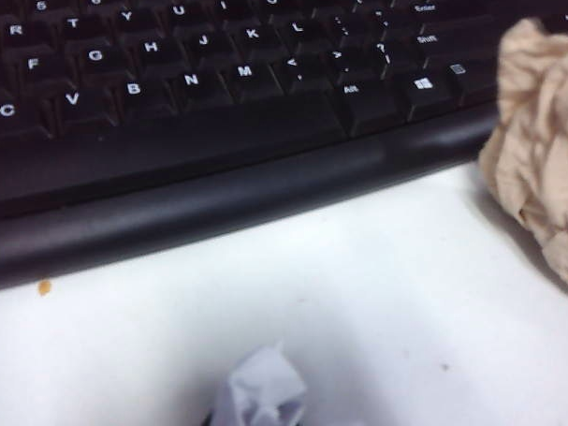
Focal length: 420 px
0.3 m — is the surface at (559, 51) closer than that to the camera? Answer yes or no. Yes.
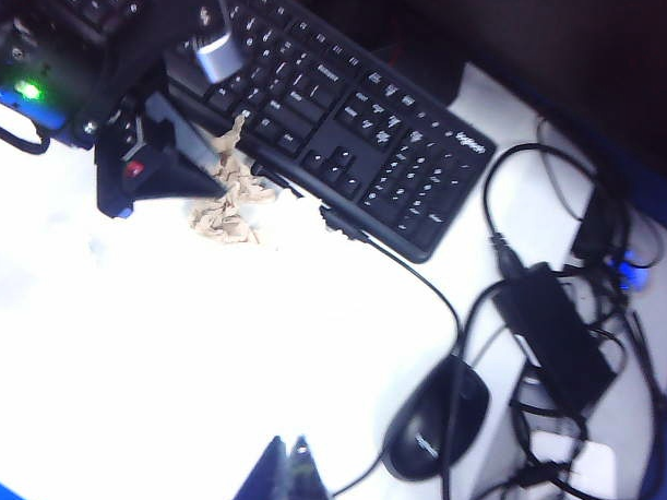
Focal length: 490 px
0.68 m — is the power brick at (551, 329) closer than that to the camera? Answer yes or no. Yes.
